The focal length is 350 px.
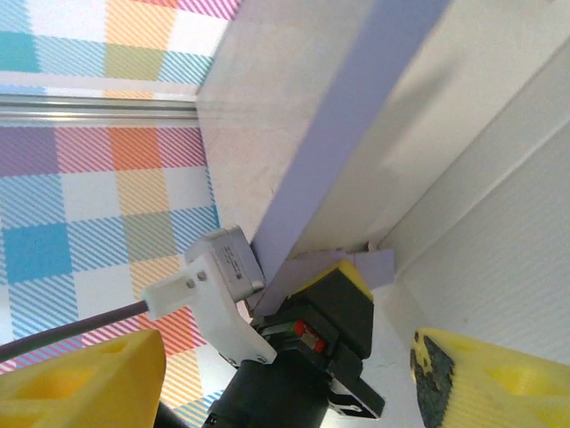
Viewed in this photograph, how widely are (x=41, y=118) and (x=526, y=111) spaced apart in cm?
69.8

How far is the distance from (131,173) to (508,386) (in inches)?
27.01

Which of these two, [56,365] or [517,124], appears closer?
[56,365]

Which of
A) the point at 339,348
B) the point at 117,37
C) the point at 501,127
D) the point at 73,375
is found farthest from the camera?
the point at 117,37

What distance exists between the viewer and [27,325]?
1.754 ft

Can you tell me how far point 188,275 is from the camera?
20.1cm

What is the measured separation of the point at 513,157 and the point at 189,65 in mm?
543

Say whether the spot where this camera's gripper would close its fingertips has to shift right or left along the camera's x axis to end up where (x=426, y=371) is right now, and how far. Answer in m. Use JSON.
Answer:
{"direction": "right", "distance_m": 0.034}

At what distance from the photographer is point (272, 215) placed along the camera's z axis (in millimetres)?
192

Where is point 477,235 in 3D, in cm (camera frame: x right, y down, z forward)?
(13.1, 1.4, 23.1)

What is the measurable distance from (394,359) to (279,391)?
168mm

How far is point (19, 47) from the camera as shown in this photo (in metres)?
0.485

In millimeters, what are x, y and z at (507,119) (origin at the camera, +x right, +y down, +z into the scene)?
(135, -57, 206)

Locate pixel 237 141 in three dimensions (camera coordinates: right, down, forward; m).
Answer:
(-0.067, -0.114, 0.543)

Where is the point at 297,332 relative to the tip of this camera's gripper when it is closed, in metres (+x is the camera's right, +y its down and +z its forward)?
(0.007, 0.025, 0.087)

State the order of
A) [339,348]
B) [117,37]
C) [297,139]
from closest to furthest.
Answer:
[339,348] → [297,139] → [117,37]

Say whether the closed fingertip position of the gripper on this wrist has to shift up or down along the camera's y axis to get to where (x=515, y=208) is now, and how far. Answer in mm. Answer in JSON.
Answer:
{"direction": "up", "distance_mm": 39}

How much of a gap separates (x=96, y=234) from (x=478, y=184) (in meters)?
0.595

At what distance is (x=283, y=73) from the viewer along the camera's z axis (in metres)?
0.409

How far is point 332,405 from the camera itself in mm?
196

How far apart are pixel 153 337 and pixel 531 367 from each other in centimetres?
8.4

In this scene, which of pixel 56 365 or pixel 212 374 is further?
pixel 212 374

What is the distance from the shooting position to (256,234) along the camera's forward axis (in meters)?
0.204

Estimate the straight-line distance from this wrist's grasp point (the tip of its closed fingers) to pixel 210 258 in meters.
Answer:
0.103

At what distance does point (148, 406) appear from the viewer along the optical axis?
0.085m

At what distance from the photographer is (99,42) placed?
1.664ft

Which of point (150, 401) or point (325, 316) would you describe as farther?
point (325, 316)
